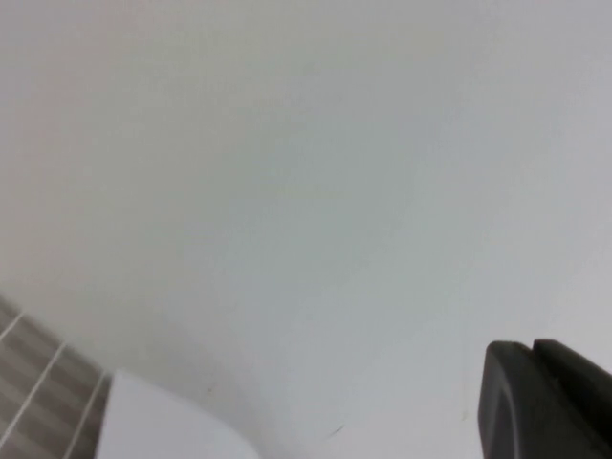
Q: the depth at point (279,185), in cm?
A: 56.2cm
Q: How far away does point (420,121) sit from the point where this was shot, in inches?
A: 21.3in
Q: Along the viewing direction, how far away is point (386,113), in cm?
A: 54.3cm
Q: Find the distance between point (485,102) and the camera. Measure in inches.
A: 21.0in
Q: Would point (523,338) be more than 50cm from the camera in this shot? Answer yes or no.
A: yes
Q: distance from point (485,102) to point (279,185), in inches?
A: 8.2in
